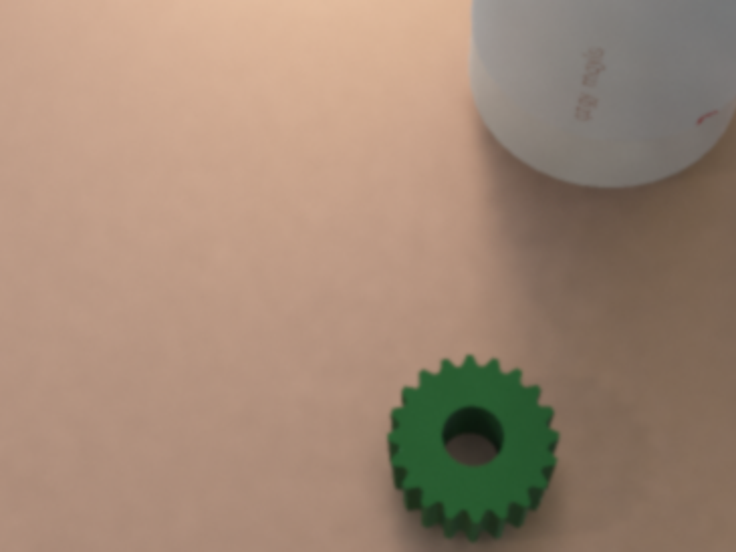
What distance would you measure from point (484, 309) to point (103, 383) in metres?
0.059

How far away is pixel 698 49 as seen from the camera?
6.26 inches

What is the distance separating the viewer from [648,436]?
0.178 m

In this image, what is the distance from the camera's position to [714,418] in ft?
0.586

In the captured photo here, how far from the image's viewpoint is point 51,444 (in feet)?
0.594

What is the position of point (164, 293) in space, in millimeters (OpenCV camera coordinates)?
(-32, 3, 190)

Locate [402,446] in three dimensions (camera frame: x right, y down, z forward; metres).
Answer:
(0.005, 0.023, 0.165)

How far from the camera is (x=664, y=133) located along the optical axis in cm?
17.9

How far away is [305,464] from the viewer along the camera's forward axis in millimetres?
178

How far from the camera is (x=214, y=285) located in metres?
0.190

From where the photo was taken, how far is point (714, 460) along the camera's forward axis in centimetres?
17.6
